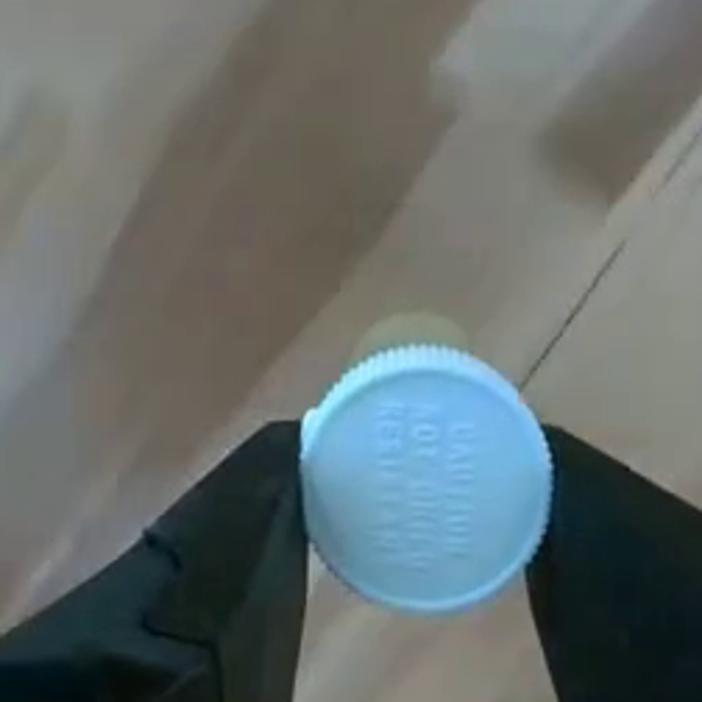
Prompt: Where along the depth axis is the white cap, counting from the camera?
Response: Estimated at 9.2 cm.

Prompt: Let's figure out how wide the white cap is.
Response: Looks like 2.7 cm.

